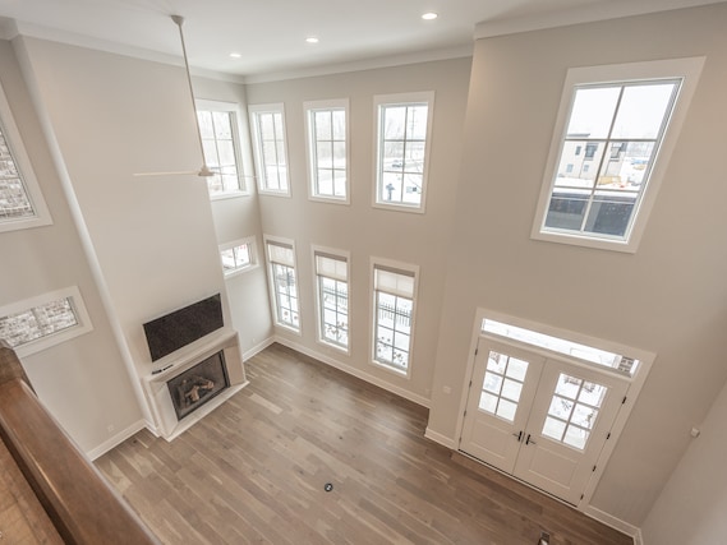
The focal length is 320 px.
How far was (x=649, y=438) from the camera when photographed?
3365 millimetres

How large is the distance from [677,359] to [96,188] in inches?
259

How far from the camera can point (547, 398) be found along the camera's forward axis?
3.81 meters

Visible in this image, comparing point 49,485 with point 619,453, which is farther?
point 619,453

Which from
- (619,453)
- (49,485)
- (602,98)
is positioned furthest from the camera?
(619,453)

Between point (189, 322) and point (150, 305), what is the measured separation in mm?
643

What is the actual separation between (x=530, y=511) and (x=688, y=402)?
2201 millimetres

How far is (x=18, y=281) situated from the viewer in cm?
372

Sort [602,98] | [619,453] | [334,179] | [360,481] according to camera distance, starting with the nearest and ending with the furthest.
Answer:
[602,98], [619,453], [360,481], [334,179]

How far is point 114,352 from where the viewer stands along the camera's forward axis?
4613 mm

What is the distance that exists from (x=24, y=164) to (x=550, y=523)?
743cm

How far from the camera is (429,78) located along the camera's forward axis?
405cm

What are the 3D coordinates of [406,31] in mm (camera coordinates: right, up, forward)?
(461, 2553, 3345)

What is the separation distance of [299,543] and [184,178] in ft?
16.3

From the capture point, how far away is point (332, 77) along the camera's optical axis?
474 centimetres

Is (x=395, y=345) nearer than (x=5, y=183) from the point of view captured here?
No

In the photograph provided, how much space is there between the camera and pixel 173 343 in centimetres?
485

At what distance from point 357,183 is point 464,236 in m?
2.03

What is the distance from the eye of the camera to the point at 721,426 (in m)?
2.84

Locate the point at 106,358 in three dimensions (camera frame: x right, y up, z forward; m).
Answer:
(-3.67, -1.22, 4.55)

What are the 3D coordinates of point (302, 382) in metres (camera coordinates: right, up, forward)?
(-1.18, -2.12, 6.10)

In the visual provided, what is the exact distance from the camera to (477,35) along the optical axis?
3.14m

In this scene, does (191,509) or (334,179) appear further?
(334,179)
